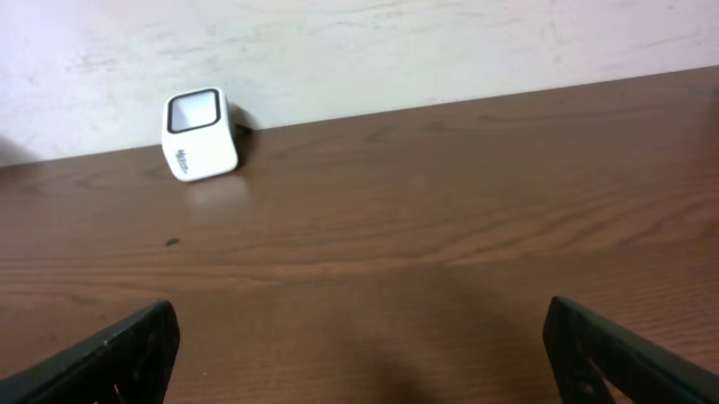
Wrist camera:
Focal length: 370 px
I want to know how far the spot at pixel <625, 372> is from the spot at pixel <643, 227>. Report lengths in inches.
12.0 inches
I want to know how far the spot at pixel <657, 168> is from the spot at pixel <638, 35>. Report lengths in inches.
10.9 inches
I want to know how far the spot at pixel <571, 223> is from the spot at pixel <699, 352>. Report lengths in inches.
5.0 inches
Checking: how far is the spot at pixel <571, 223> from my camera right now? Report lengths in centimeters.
32.0 centimeters
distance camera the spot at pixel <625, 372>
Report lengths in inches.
2.6 inches
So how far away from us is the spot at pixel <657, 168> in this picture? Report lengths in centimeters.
36.5 centimeters
